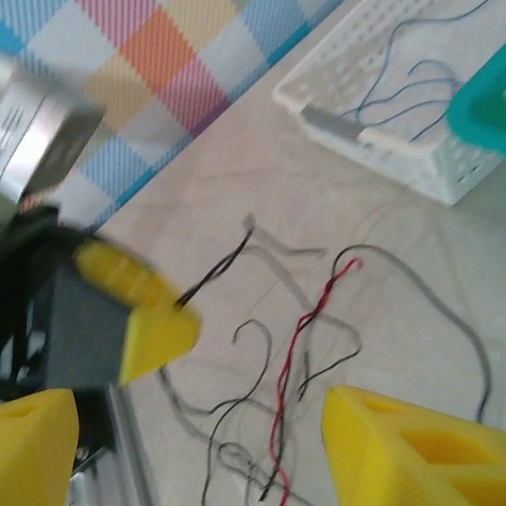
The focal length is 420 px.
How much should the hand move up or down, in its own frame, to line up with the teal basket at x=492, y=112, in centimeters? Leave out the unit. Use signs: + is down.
-4
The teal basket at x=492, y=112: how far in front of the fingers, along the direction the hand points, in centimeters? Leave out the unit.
21
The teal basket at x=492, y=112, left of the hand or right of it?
right
